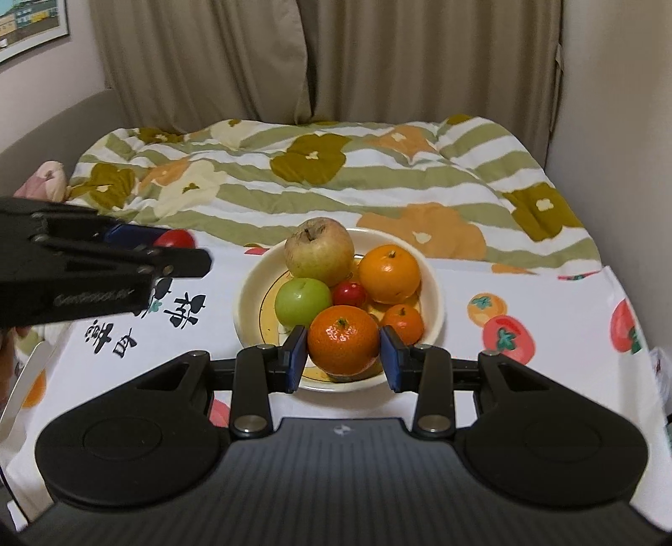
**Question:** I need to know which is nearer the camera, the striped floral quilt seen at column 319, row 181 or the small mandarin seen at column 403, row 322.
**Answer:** The small mandarin

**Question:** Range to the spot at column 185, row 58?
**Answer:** 109.3 cm

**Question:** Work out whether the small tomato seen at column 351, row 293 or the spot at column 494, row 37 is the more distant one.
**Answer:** The spot at column 494, row 37

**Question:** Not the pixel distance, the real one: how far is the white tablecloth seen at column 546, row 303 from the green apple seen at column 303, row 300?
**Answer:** 27.1 cm

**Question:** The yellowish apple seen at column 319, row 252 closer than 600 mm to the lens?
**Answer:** Yes

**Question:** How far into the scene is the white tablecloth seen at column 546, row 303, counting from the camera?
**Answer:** 30.0 cm

